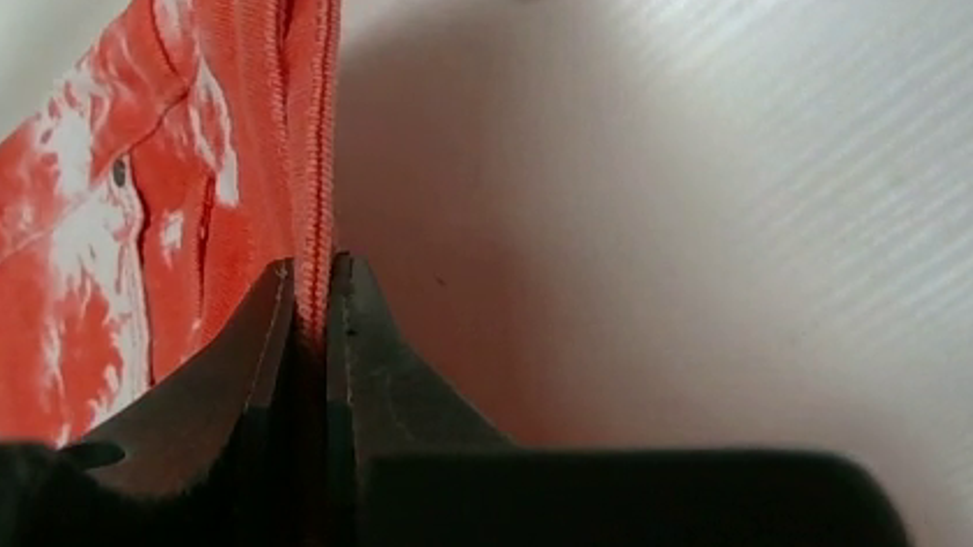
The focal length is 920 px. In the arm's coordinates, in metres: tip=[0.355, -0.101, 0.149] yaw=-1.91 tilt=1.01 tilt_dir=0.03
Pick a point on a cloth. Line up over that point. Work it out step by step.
Cloth: pixel (105, 239)
Where the gripper would land: (551, 242)
Offset right in the image ≈ -0.137 m
Offset up in the image ≈ 0.000 m
Image right, in the arm's axes = (cos(yaw), sin(yaw)) = (cos(-1.91), sin(-1.91)) = (-0.333, -0.943)
Image up, in the arm's axes = (-sin(yaw), cos(yaw)) = (0.943, -0.333)
Move = offset right × image right + offset up × image up = -0.137 × (-0.333, -0.943) + 0.000 × (0.943, -0.333) = (0.046, 0.129) m
Target = tip + move = (0.355, -0.101) + (0.046, 0.129) = (0.401, 0.028) m
Length of the move = √(0.046² + 0.129²) = 0.137 m
Already lined up (within 0.02 m)? 0.137 ≥ 0.02, so no
